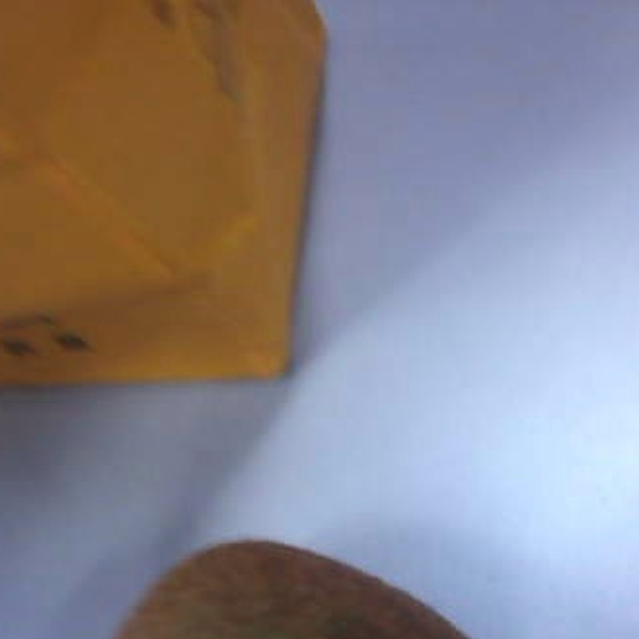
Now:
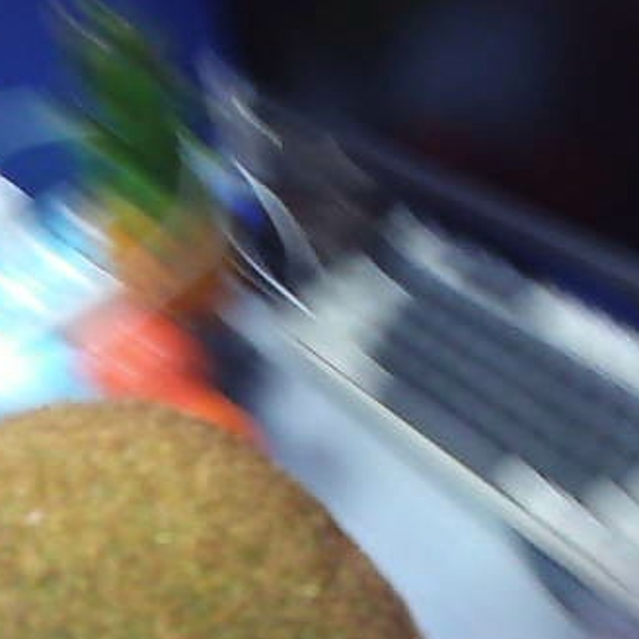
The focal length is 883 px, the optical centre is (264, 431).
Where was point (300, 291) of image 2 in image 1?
out of view
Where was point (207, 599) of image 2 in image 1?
moved
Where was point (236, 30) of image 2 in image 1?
out of view
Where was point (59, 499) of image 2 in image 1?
moved
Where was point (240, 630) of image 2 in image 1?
moved
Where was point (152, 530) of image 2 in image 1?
moved
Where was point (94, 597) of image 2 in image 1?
moved
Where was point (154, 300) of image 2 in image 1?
out of view
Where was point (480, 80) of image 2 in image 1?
out of view
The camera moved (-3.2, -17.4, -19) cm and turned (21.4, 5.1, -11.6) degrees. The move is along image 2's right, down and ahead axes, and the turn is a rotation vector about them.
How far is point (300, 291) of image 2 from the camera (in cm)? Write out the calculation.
Same point in image 1: out of view, so can't triangulate
Depth by eye ~ 62.7 cm
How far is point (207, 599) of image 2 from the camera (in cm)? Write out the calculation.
Same point in image 1: it moved, so can't triangulate
Depth by eye ~ 7.9 cm
